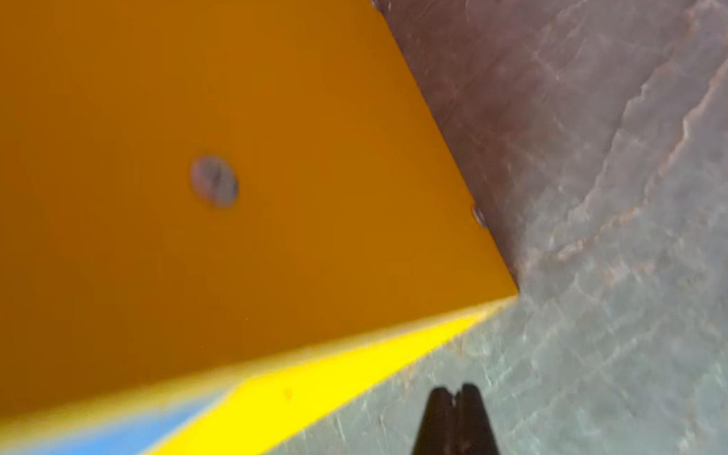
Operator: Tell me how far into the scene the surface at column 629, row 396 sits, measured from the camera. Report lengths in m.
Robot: 0.176 m
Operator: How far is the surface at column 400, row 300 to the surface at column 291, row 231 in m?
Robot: 0.037 m
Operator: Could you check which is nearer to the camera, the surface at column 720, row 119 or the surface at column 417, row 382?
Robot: the surface at column 720, row 119
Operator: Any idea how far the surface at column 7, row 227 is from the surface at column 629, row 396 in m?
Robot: 0.189 m
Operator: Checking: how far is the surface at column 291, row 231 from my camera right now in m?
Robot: 0.114 m
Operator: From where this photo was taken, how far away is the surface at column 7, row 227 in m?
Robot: 0.074 m
